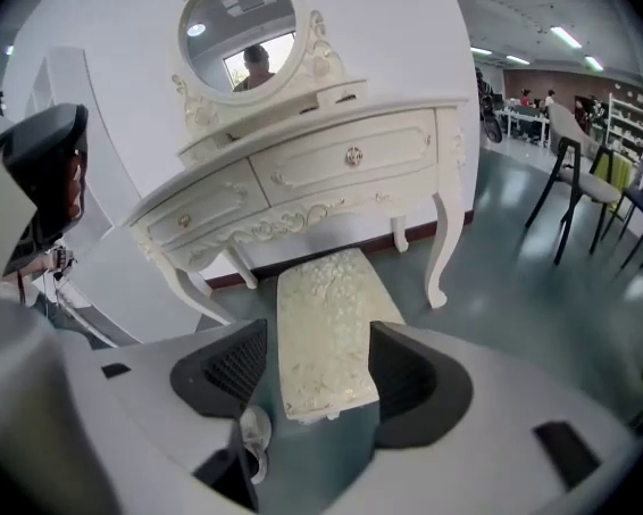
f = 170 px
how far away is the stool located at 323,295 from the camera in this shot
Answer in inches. 15.3 in
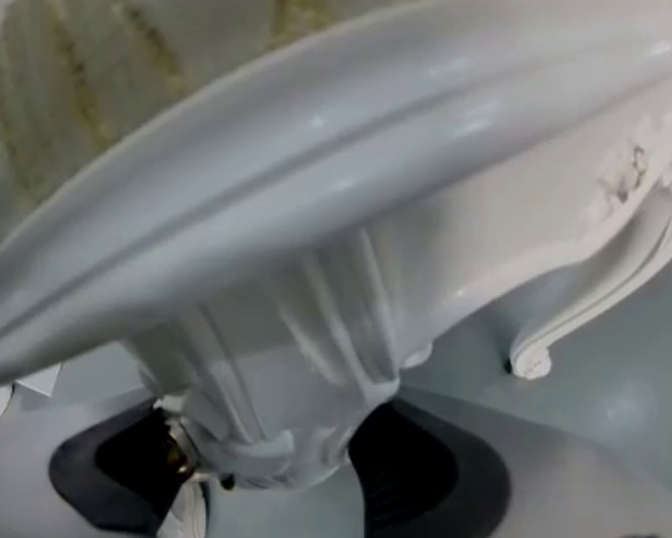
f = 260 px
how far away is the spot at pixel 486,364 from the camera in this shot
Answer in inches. 13.8 in
